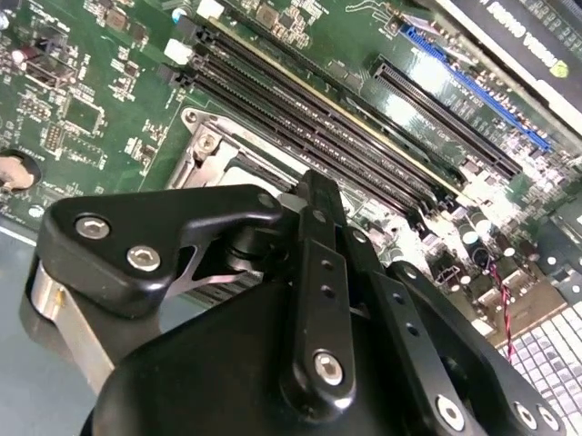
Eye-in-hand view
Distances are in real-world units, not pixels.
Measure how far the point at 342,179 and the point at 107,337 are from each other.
Best guess: 14.4 cm.
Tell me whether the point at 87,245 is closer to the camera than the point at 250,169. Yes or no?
Yes
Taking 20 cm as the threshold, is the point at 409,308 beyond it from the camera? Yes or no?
No
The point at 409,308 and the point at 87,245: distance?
Around 7.3 cm.
